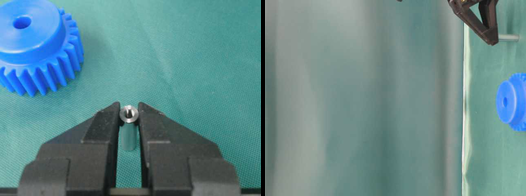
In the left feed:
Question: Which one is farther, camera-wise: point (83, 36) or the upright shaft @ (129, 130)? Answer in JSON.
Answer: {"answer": "point (83, 36)"}

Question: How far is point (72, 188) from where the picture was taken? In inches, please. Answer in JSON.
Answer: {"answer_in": 3.1}

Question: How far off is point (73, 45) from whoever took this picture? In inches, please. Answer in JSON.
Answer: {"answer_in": 8.3}

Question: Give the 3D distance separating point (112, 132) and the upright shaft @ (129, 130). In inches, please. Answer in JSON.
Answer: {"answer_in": 1.6}

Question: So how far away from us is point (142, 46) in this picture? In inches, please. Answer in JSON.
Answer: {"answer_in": 9.5}

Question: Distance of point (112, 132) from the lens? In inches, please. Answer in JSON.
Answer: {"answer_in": 4.4}

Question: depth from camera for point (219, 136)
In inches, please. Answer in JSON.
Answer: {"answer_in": 7.7}

